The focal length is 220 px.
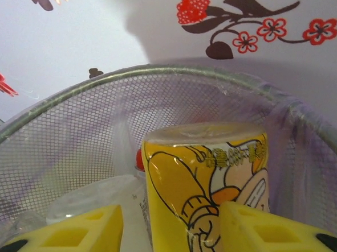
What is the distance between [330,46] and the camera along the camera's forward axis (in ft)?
0.554

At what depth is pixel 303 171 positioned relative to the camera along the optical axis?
0.123m

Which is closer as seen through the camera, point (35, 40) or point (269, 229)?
point (269, 229)

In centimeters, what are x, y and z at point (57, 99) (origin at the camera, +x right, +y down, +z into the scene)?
(-9.3, -2.2, 18.4)

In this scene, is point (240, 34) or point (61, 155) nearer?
point (240, 34)

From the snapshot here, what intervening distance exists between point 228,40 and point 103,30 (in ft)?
0.431

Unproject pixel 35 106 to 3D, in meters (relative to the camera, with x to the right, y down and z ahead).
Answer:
(-0.110, -0.017, 0.182)

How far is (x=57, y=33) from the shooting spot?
0.263 metres

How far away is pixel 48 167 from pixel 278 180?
0.632ft

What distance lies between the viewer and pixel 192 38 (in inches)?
8.10

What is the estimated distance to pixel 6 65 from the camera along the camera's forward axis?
0.365 m

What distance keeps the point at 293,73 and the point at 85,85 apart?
18.1cm

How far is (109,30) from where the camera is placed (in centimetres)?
23.2

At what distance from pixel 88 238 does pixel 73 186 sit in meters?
0.181

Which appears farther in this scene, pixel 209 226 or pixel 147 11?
pixel 147 11

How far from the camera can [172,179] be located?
93mm

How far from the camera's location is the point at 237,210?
0.263 ft

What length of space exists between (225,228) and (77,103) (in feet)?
0.522

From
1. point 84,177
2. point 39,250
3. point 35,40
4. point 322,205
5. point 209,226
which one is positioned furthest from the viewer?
point 35,40

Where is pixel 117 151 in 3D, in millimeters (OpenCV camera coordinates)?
(-54, 27, 235)

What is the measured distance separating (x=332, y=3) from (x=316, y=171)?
116mm

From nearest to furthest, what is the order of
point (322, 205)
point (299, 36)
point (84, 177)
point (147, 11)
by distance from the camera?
point (322, 205) → point (299, 36) → point (147, 11) → point (84, 177)

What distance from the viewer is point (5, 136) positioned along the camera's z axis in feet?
0.575
